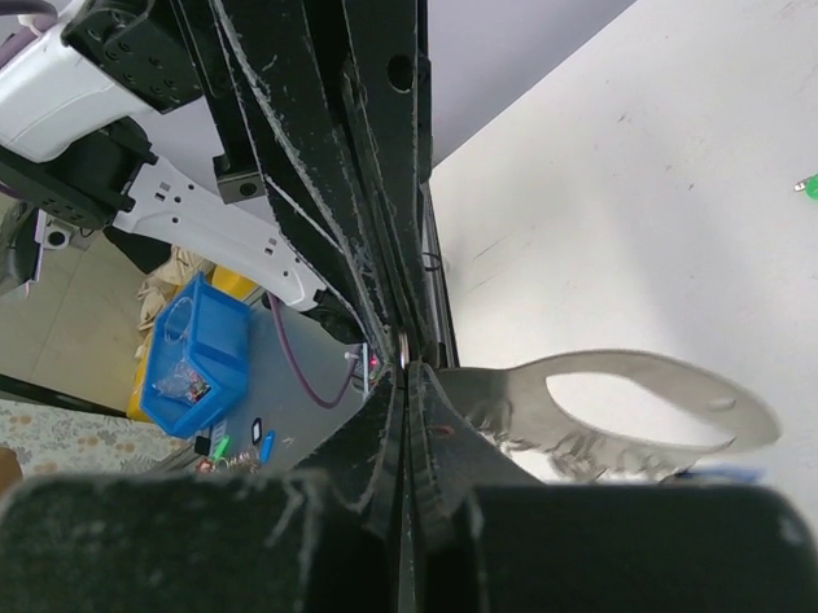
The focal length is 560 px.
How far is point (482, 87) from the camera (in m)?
0.757
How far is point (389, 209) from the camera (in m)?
0.149
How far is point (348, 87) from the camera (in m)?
0.147
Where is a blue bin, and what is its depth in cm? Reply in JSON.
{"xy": [200, 328], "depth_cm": 90.9}
